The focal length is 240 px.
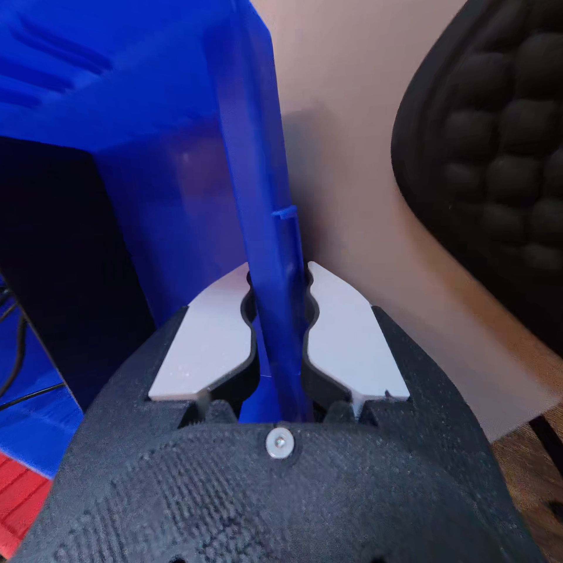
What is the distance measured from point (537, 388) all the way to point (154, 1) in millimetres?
228

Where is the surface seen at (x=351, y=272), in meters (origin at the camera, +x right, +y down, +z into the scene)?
(0.041, -0.005, 0.139)

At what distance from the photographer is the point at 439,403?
61 mm

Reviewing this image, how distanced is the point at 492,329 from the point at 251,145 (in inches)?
5.77

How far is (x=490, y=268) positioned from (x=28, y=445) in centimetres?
29.9

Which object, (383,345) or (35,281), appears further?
(35,281)

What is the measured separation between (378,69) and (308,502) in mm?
147

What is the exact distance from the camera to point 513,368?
127mm

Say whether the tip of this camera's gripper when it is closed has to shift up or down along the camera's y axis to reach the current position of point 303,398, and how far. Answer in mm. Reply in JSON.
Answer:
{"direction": "down", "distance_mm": 71}

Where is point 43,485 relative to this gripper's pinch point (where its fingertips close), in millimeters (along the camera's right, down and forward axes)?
(-341, 301, 195)

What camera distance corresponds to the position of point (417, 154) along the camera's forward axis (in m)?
0.093

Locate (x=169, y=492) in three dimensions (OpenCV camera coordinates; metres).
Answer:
(-0.020, 0.038, 0.043)

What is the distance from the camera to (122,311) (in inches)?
7.40

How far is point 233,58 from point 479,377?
0.621 ft

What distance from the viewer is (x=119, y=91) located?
10.3 centimetres

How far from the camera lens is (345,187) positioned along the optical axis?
0.123m

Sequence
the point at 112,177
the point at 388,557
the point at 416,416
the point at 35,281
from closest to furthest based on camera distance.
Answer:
1. the point at 388,557
2. the point at 416,416
3. the point at 35,281
4. the point at 112,177

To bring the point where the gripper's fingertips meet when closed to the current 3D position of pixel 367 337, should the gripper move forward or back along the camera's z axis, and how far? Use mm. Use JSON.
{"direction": "back", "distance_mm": 64}

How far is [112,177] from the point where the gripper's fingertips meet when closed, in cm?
13.6

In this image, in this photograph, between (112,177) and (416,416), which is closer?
(416,416)

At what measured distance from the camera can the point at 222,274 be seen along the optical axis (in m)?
0.165

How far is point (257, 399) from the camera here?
0.555 feet

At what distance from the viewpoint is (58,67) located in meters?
0.088

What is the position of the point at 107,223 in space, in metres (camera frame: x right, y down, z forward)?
(-0.127, -0.042, 0.172)

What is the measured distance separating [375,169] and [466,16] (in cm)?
5.2

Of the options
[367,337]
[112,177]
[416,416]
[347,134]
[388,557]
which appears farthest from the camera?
[112,177]
